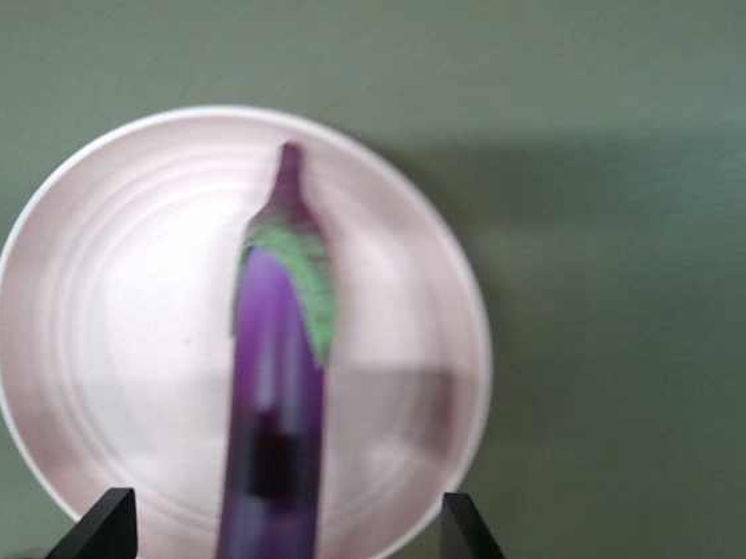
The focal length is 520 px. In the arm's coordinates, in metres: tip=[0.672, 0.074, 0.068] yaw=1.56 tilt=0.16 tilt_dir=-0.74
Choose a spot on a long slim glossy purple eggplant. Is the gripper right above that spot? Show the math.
Long slim glossy purple eggplant: pixel (266, 542)
Where the gripper would land: (298, 492)
Gap right in the image ≈ -0.012 m
Gap up in the image ≈ -0.017 m
Image right, in the arm's axes = (cos(yaw), sin(yaw)) = (cos(1.56), sin(1.56)) = (0.011, 1.000)
Image up, in the arm's axes = (-sin(yaw), cos(yaw)) = (-1.000, 0.011)
Move = gap right × image right + gap up × image up = -0.012 × (0.011, 1.000) + (-0.017) × (-1.000, 0.011) = (0.017, -0.012) m
New position = tip + move = (0.672, 0.074) + (0.017, -0.012) = (0.689, 0.062) m
Distance to move = √(0.017² + (-0.012)²) = 0.021 m
Lined up (within 0.02 m)? 0.021 ≥ 0.02, so no
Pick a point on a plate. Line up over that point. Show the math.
Plate: pixel (111, 341)
Where the gripper would land: (298, 492)
Gap right in the image ≈ -0.087 m
Gap up in the image ≈ 0.044 m
Image right, in the arm's axes = (cos(yaw), sin(yaw)) = (cos(1.56), sin(1.56)) = (0.011, 1.000)
Image up, in the arm's axes = (-sin(yaw), cos(yaw)) = (-1.000, 0.011)
Move = gap right × image right + gap up × image up = -0.087 × (0.011, 1.000) + 0.044 × (-1.000, 0.011) = (-0.045, -0.087) m
New position = tip + move = (0.672, 0.074) + (-0.045, -0.087) = (0.627, -0.013) m
Distance to move = √((-0.045)² + (-0.087)²) = 0.098 m
Lined up already (within 0.02 m)? 0.098 ≥ 0.02, so no
